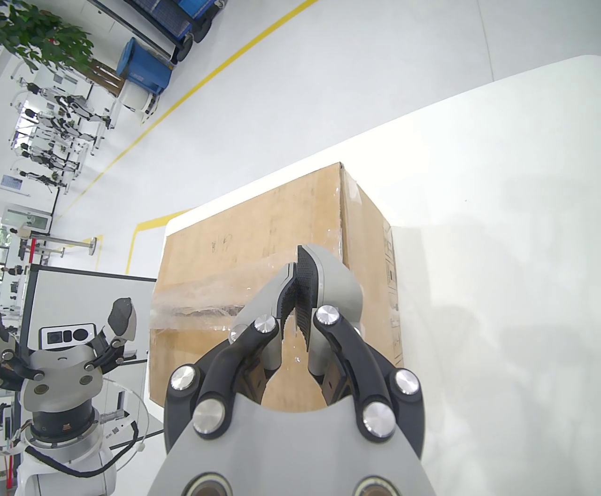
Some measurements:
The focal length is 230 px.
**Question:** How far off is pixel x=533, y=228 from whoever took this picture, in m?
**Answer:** 0.230 m

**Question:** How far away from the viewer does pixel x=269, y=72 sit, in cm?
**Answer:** 164.0 cm

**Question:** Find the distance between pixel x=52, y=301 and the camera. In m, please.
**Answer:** 0.729 m

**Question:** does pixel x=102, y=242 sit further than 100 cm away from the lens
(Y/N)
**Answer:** Y

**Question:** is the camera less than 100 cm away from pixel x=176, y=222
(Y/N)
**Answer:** Y

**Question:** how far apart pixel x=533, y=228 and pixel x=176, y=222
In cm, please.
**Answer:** 81.7 cm

